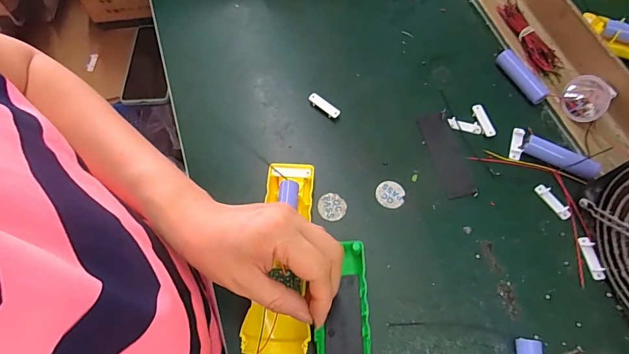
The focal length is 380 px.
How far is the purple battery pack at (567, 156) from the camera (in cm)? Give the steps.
Opposite edges: (525, 141), (600, 174)
True size ≈ 7.8 cm
Size in pixels = √((600 - 525)² + (174 - 141)²) = 82 px
Depth = focal length × true size / size in pixels = 380 × 7.8 / 82 = 36.1 cm
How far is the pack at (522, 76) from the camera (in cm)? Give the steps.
Opposite edges: (501, 52), (543, 100)
True size ≈ 6.8 cm
Size in pixels = √((543 - 501)² + (100 - 52)²) = 64 px
Depth = focal length × true size / size in pixels = 380 × 6.8 / 64 = 40.4 cm
